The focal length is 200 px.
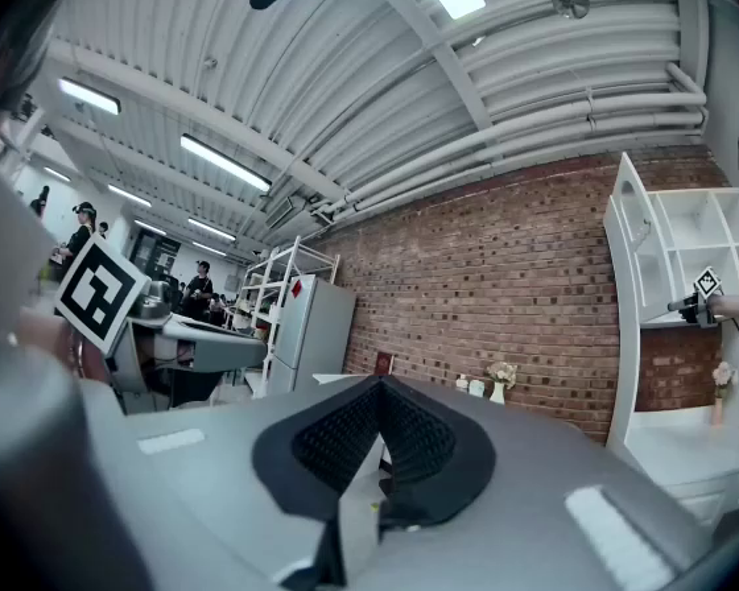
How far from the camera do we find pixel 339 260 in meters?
2.659

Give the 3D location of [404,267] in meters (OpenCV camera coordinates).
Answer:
(0.323, -0.261, 1.804)

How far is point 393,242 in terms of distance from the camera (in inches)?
78.20

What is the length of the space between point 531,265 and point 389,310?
3.875 feet

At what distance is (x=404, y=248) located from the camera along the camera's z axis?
186.1 cm

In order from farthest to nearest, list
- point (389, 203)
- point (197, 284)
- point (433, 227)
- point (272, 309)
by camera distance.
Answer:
point (197, 284), point (272, 309), point (389, 203), point (433, 227)

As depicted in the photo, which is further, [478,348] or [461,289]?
[461,289]

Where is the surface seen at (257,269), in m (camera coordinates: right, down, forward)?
(-2.314, -0.499, 3.831)

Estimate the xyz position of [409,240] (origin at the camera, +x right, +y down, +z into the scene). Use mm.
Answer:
(386, -525, 1833)

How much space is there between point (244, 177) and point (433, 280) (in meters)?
2.365

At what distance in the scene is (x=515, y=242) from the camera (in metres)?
1.121

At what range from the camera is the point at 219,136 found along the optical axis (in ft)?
5.641

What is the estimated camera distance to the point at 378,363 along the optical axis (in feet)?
5.512

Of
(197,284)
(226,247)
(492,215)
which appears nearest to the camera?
(492,215)

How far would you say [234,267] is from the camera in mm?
5297

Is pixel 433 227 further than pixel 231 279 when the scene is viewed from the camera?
No

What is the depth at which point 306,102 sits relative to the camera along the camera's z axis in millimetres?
1305

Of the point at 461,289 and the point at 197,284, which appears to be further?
the point at 197,284

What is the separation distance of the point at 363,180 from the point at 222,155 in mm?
1682

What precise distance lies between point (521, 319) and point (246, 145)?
3036mm

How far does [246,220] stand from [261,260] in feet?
3.512

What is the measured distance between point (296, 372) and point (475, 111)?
247.4cm

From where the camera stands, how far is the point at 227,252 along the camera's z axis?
502.3cm
